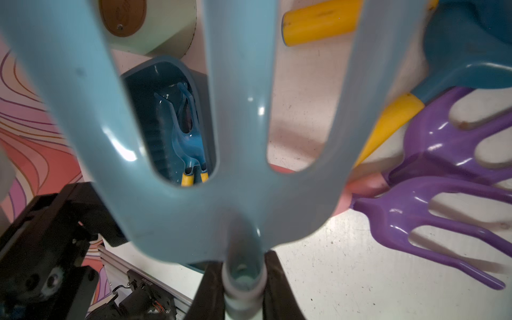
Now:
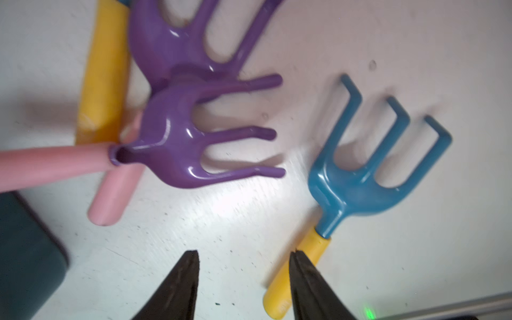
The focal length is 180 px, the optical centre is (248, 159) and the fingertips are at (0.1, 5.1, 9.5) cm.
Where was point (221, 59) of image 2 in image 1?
[483, 163]
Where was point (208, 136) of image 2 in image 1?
[428, 217]
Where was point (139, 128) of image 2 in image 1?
[375, 189]
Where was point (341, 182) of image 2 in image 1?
out of view
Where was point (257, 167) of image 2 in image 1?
[461, 262]
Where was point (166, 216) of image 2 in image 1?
[330, 244]
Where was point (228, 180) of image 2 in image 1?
[420, 256]
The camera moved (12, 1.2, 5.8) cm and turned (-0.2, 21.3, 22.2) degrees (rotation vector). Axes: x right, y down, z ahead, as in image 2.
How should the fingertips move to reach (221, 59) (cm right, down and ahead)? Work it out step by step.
In image 1: (483, 163)
Lens distortion: small
With the camera's turn undone = (483, 163) rotated by (0.2, -21.3, -22.2) degrees = (348, 108)
Shift in x = 348 - 221 = 127 px
Pixels from centre = 348 - 248 = 100 px
Depth = (focal length * move right - pixels from centre * move ahead) / shift = (180 * 12 - 100 * 5.8) / 127 = (2160 - 580) / 127 = 1580 / 127 = 12.4 cm
Right of the camera ≈ -1.8 cm
Down from the camera ≈ -6.5 cm
Offset = (right, down, depth) - fingertips = (-1.8, -6.5, 12.4) - (0.1, 5.1, 9.5) = (-1.9, -11.6, 2.9) cm
Would closing now pinch that exact spot? no
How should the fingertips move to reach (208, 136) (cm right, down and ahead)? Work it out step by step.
In image 1: (428, 217)
Lens distortion: small
With the camera's turn undone = (428, 217) rotated by (0.2, -21.3, -22.2) degrees = (334, 158)
Shift in x = 334 - 208 = 126 px
Pixels from centre = 334 - 248 = 86 px
Depth = (focal length * move right - pixels from centre * move ahead) / shift = (180 * 12 - 86 * 5.8) / 126 = (2160 - 498.8) / 126 = 1661.2 / 126 = 13.2 cm
Right of the camera = (x - centre x) * depth / focal length = (208 - 248) * 13.2 / 180 = -2.9 cm
Down from the camera = (y - centre y) * depth / focal length = (136 - 159) * 13.2 / 180 = -1.7 cm
Offset = (right, down, depth) - fingertips = (-2.9, -1.7, 13.2) - (0.1, 5.1, 9.5) = (-3.0, -6.8, 3.7) cm
Would closing now pinch that exact spot? no
